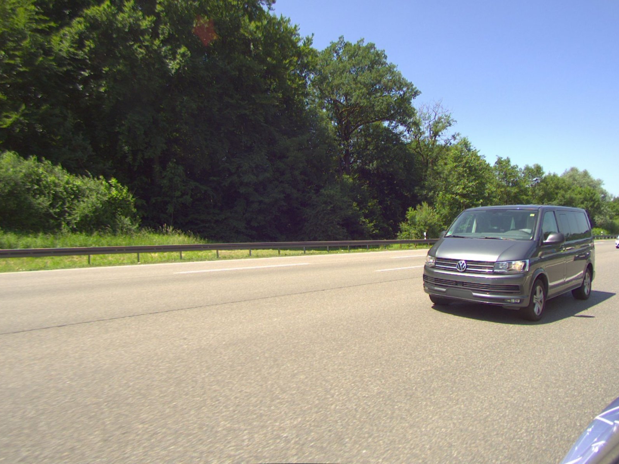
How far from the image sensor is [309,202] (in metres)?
37.0

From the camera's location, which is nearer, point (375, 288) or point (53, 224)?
point (375, 288)

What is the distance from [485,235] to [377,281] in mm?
3907

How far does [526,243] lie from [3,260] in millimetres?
18907

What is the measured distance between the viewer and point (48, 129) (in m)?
25.4

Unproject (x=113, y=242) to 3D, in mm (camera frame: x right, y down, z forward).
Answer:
(-10027, 498, 19398)

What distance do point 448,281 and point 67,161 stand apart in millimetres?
25135

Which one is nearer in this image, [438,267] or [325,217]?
[438,267]

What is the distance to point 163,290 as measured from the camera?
8885 mm

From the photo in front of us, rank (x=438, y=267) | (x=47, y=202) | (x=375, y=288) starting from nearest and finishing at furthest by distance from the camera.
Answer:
(x=438, y=267)
(x=375, y=288)
(x=47, y=202)

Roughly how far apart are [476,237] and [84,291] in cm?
856

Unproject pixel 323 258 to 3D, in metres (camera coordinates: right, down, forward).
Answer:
(0.70, 1.28, 19.31)

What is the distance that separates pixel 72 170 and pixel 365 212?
30.4 meters

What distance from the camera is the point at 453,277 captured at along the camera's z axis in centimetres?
699

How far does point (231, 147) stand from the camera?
34.1m

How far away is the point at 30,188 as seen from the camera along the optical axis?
1880cm

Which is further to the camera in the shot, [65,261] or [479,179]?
[479,179]

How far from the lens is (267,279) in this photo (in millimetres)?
11097

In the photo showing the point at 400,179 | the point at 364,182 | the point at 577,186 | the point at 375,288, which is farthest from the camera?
the point at 577,186

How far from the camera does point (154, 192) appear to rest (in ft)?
104

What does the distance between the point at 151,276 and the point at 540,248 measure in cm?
1026

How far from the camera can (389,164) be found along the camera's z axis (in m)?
49.3

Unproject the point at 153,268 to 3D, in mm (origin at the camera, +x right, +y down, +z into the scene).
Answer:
(-5781, 1321, 14114)
